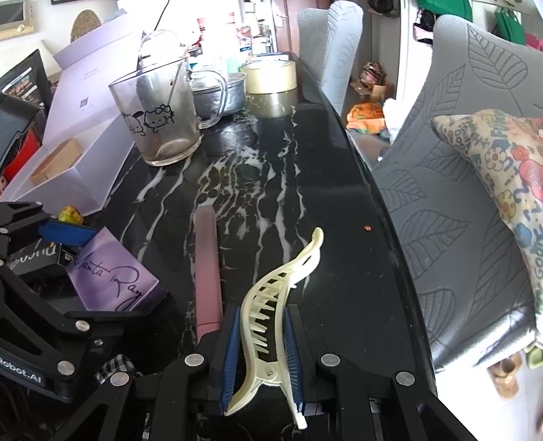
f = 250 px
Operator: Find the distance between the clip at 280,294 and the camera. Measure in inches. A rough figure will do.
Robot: 5
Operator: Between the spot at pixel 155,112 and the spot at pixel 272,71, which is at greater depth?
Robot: spot at pixel 272,71
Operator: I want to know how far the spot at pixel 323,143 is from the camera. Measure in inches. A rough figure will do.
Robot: 10
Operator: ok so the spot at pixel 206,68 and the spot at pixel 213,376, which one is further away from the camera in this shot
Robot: spot at pixel 206,68
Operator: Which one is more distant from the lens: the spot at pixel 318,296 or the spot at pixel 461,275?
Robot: spot at pixel 461,275
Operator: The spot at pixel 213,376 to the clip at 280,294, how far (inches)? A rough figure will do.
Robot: 2
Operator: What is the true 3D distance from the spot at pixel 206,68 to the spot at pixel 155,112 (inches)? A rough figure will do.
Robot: 11
